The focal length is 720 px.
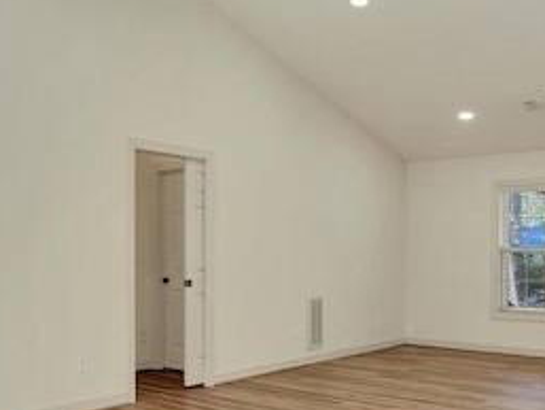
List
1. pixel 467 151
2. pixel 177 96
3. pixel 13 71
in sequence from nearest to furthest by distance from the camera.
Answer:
1. pixel 13 71
2. pixel 177 96
3. pixel 467 151

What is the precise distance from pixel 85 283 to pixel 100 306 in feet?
0.76

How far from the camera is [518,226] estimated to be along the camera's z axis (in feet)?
29.1

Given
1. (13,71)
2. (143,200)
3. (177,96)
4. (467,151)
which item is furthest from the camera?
(467,151)

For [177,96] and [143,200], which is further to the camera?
[143,200]

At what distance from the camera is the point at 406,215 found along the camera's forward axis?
9465 millimetres

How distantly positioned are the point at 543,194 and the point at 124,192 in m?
5.30

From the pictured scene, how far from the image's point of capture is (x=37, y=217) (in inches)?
190

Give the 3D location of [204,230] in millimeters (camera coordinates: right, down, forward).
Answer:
(-605, 226, 6262)

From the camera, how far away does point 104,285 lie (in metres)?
5.30

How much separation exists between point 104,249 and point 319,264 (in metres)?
2.92

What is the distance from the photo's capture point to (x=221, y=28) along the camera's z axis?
6.50 metres

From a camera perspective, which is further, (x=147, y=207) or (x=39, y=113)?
(x=147, y=207)

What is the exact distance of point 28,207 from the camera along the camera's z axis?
4.79m

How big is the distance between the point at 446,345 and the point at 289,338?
271 cm

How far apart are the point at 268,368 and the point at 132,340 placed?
1774 millimetres

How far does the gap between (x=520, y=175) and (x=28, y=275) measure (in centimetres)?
598

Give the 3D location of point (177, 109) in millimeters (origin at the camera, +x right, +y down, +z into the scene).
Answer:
(-803, -781, 5979)

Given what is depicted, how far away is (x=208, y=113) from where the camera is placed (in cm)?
630

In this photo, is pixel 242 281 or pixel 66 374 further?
pixel 242 281

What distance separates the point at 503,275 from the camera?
880 centimetres

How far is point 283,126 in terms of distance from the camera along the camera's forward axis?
23.7 ft

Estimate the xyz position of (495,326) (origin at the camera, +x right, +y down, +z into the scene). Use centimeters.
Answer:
(254, 142, 875)
